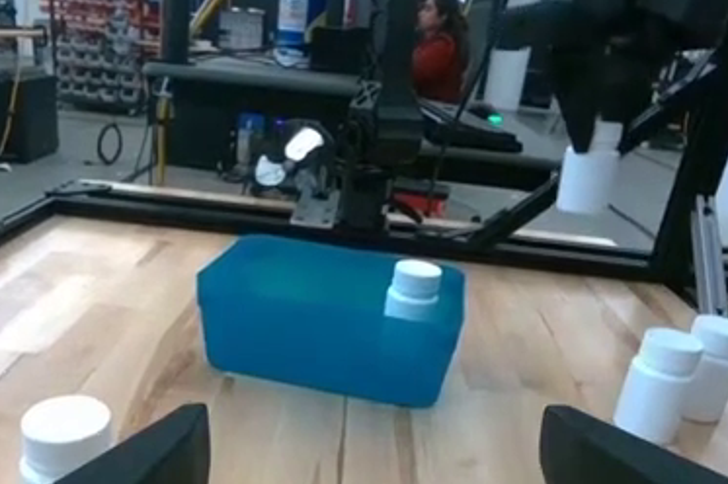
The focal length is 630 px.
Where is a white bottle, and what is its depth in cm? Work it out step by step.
Pixel: (664, 363)
Opposite edges: (630, 375), (685, 392)
Size in the image = √((685 - 630)² + (392 - 375)²) = 58 px
True size ≈ 3.7 cm
Depth = focal length · true size / size in the image = 630 · 3.7 / 58 = 40.2 cm
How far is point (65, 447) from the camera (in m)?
0.277
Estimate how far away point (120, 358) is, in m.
0.487
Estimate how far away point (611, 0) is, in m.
0.426
